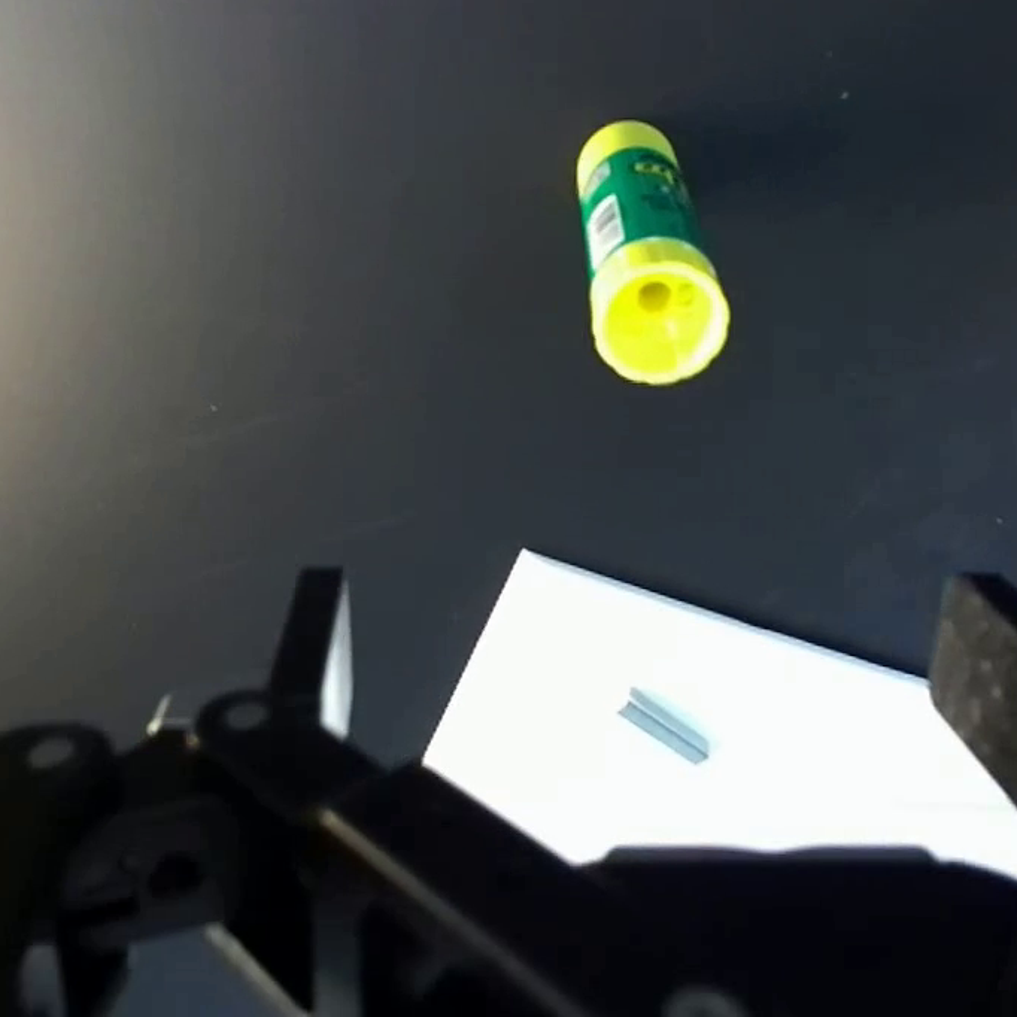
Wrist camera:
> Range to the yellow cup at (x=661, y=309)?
0.258 metres
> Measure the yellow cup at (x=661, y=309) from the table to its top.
0.116 metres
